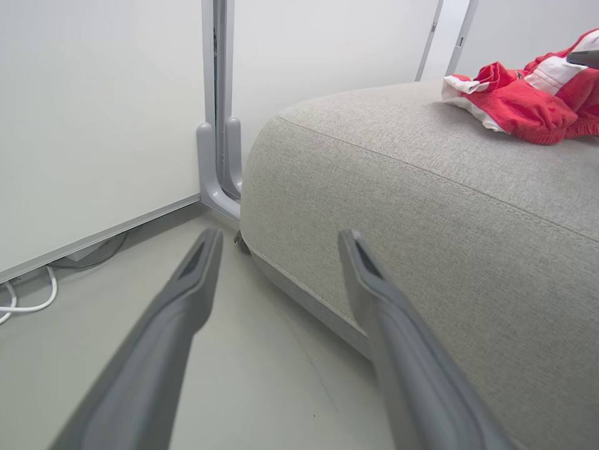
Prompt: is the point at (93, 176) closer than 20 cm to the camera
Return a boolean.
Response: false

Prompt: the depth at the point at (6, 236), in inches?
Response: Looks like 16.7 in.

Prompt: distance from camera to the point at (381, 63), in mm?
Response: It's 1041 mm away.

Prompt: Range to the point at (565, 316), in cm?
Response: I'd estimate 23.5 cm.

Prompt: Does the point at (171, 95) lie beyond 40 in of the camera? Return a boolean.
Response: false

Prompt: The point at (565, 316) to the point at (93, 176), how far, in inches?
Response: About 24.6 in apart.

